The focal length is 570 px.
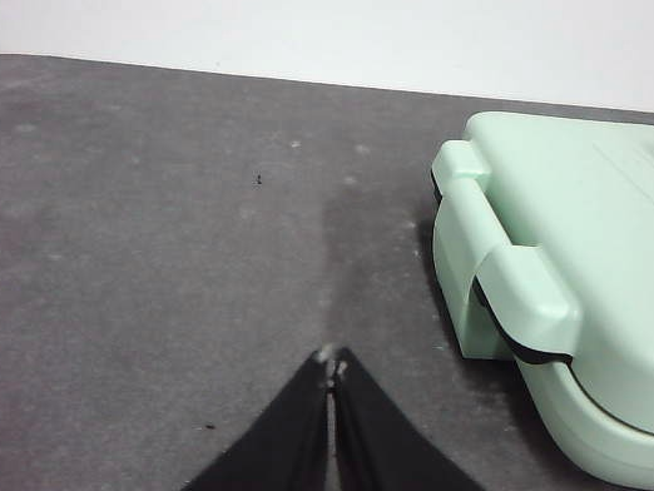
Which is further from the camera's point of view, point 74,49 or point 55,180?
point 74,49

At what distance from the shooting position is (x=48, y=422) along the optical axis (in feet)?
0.818

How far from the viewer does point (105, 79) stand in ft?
2.057

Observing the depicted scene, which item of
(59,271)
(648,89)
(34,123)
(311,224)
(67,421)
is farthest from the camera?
(648,89)

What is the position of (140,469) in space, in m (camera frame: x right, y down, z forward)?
(-0.075, 0.091, 0.235)

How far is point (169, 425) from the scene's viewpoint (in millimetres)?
255

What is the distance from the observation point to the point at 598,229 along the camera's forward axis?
0.260 metres

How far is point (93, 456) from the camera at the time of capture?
23.8cm

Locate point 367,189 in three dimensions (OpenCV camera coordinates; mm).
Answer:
(34, -46, 467)

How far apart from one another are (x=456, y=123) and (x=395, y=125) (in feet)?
0.242

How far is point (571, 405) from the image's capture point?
227 millimetres

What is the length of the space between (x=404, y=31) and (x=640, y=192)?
0.446 m

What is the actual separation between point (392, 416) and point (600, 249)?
0.192 meters

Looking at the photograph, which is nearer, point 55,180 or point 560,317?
point 560,317

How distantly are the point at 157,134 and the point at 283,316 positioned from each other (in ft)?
0.892

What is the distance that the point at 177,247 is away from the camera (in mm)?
369

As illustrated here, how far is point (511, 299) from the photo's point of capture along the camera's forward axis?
9.29 inches

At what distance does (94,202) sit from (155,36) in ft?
1.103

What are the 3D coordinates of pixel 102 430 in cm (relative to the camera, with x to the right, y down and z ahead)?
(-9.7, 7.9, 24.9)

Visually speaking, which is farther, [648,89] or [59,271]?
[648,89]

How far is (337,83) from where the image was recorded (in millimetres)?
706

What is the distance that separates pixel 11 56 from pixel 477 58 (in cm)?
55.1

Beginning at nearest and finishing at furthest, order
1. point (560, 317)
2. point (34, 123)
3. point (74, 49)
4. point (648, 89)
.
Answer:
1. point (560, 317)
2. point (34, 123)
3. point (74, 49)
4. point (648, 89)
